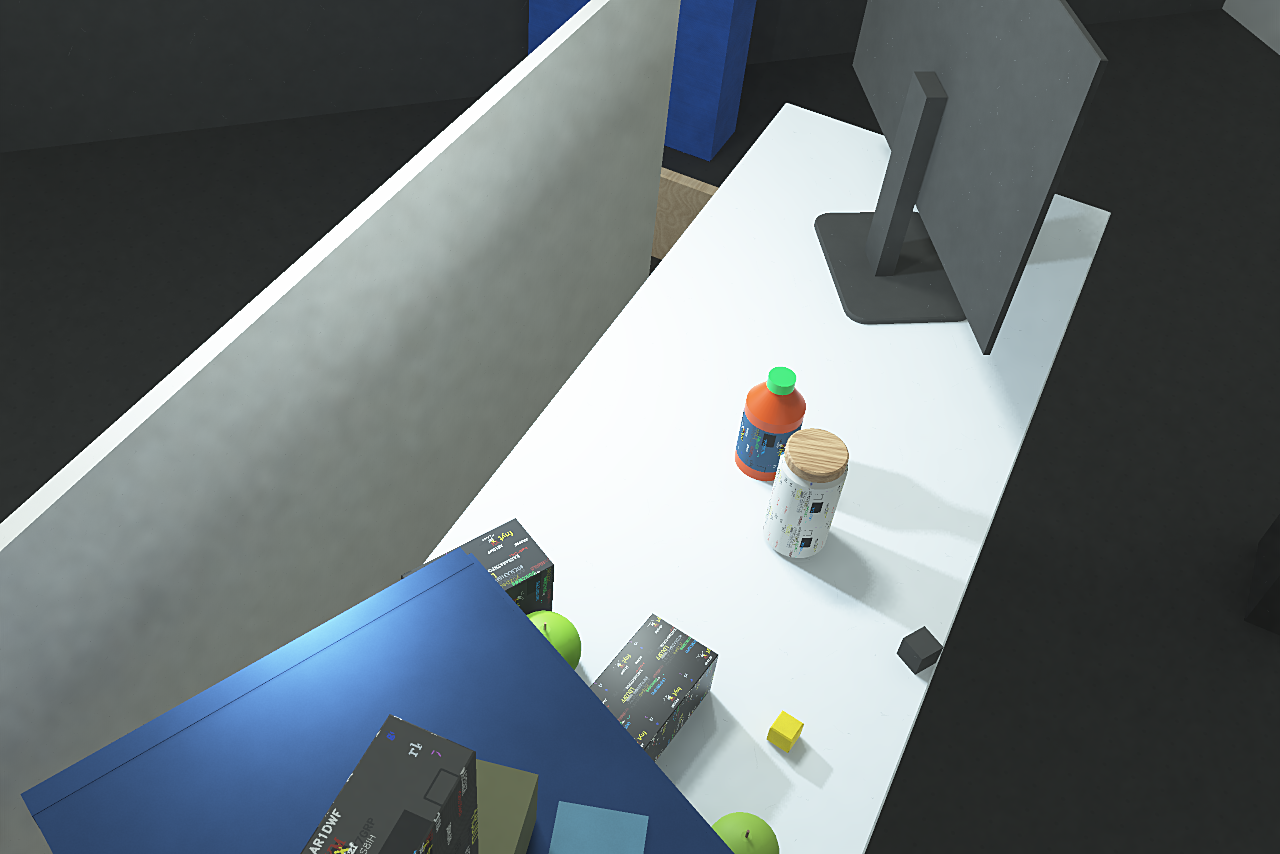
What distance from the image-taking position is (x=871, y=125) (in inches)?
139.85

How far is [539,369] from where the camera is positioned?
1950 millimetres

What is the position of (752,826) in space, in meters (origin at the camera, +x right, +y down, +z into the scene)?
(0.095, 0.336, 1.044)

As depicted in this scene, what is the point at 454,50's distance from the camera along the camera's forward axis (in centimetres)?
335.8

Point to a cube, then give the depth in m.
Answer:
[785, 731], 1.146 m

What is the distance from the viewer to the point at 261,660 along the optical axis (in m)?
0.724

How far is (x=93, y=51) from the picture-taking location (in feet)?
9.941

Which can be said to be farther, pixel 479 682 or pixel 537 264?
pixel 537 264

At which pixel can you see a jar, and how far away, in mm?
(806, 492), 1229 mm

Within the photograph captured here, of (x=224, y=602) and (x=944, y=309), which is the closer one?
(x=224, y=602)

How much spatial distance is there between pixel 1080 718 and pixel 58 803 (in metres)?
1.996

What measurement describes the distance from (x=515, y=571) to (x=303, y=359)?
13.02 inches

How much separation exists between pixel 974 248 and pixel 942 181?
0.122 metres

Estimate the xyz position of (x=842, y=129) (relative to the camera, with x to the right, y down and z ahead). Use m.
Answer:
(0.306, -0.449, 1.873)

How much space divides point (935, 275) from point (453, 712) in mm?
1113

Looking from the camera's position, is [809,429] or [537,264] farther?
[537,264]

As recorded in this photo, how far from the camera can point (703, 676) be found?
1139mm

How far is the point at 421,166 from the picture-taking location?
4.481 ft

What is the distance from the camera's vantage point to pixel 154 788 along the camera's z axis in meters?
0.667
